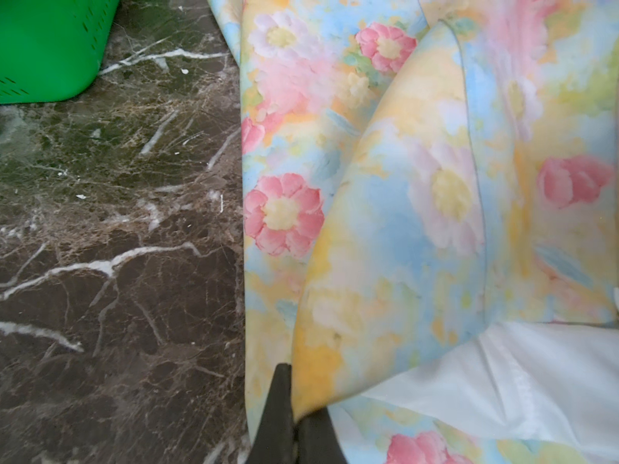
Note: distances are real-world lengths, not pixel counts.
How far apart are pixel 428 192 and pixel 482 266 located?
4.4 centimetres

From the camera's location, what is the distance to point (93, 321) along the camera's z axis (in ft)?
0.49

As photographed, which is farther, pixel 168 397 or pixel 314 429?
pixel 168 397

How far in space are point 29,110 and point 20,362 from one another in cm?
18.5

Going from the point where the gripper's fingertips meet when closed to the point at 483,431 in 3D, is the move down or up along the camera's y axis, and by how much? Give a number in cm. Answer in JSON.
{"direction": "down", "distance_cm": 3.5}

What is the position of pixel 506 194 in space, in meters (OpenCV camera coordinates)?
(0.097, -0.017, 0.136)

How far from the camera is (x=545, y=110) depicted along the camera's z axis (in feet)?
0.52

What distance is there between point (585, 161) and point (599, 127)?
0.060 feet

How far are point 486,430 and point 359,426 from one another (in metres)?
0.06

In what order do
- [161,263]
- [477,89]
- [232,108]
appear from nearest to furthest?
[477,89], [161,263], [232,108]

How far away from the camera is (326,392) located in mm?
82

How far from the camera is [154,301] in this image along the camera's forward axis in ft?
0.50

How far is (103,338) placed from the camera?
14.7 cm

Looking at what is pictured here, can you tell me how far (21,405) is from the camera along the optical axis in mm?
137

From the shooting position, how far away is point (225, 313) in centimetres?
15.2

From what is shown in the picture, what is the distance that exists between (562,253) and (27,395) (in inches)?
12.01

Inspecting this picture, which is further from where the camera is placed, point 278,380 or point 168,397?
point 168,397

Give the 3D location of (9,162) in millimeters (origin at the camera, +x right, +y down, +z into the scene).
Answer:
(-230, -50, 183)

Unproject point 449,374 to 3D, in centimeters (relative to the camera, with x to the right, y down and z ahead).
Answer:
(6.5, 6.2, 12.6)

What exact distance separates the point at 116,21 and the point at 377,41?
23.3 centimetres

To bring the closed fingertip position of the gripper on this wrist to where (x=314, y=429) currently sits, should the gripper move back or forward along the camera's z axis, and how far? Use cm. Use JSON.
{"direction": "back", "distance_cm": 2.9}

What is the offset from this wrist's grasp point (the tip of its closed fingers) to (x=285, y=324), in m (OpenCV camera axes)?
(-0.007, -0.005, 0.041)

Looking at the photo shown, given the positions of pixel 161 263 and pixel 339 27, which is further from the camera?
pixel 339 27

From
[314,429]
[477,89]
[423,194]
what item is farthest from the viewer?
[477,89]

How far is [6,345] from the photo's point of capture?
146mm

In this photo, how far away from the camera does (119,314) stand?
0.496 feet

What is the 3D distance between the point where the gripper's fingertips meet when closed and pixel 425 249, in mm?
73
